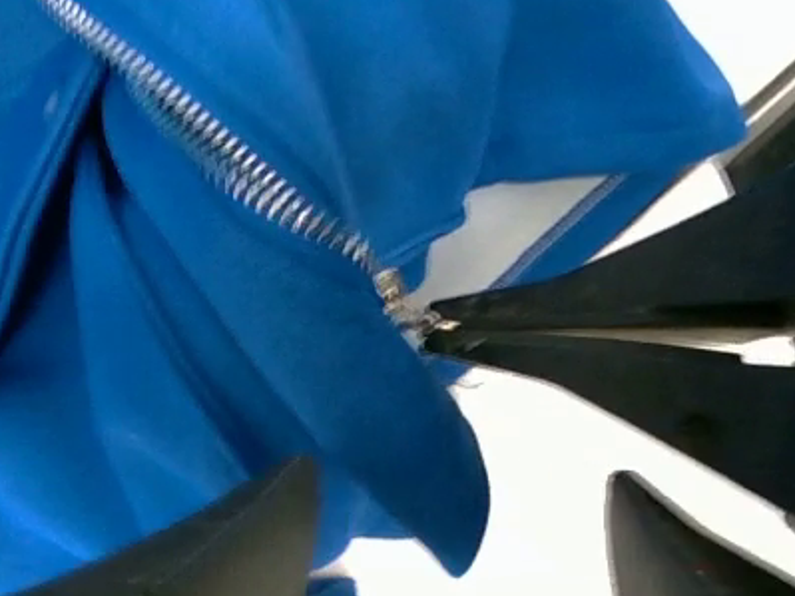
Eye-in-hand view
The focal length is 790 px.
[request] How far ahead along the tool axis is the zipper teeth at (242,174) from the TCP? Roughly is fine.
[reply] 5 cm
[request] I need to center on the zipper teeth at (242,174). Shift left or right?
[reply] left
